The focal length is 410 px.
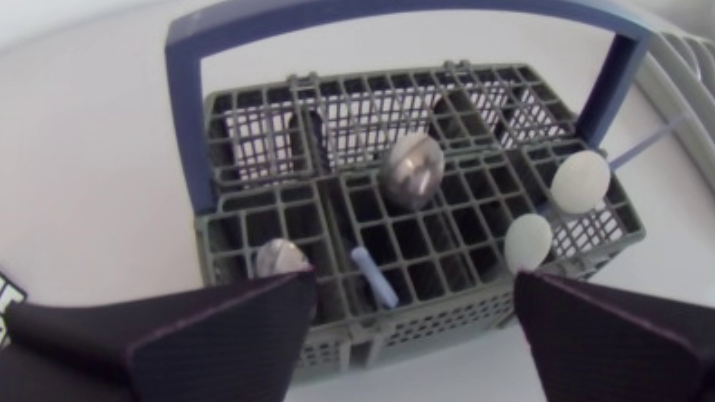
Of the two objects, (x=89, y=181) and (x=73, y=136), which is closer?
(x=89, y=181)

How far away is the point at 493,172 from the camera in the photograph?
20.1 cm

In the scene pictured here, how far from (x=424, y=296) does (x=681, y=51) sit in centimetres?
63.6

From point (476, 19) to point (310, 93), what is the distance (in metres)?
0.396

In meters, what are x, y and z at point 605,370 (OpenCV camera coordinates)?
(0.042, 0.031, 0.058)

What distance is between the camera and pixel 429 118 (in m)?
0.225

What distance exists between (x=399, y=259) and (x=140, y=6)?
563 mm

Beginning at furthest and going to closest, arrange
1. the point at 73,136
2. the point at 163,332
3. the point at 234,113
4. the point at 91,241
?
1. the point at 73,136
2. the point at 91,241
3. the point at 234,113
4. the point at 163,332

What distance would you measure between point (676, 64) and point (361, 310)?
0.590 meters

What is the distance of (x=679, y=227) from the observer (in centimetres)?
32.8

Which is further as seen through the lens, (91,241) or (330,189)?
(91,241)

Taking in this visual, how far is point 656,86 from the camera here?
1.390 ft

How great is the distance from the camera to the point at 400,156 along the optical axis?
170 mm

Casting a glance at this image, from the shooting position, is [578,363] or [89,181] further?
[89,181]

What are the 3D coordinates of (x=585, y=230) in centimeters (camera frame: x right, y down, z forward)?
(11.5, 1.7, 18.6)

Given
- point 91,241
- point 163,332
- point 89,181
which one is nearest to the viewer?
point 163,332

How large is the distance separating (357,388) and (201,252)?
146mm

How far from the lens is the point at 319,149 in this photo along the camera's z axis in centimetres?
20.5

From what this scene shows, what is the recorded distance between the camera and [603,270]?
300mm

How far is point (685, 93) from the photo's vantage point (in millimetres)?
435

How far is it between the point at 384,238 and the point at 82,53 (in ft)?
1.647

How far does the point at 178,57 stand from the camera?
11.1 cm

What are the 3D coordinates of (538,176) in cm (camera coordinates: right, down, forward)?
(9.2, -1.2, 19.4)
